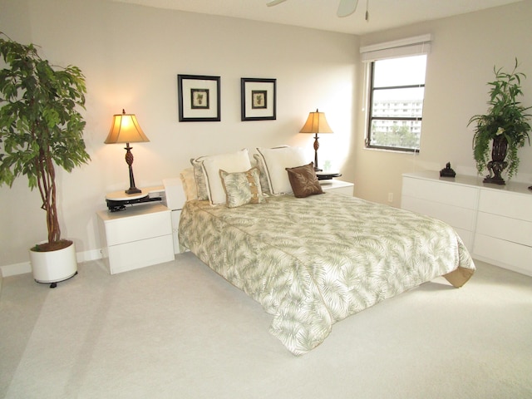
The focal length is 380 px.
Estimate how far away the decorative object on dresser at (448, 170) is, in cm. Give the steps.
Edge pixels: (439, 173), (456, 173)
Real span ≈ 18.6 cm
Span in pixels = 456 - 439 = 17 px
Depth = focal length × real span / span in pixels = 380 × 18.6 / 17 = 415.8 cm
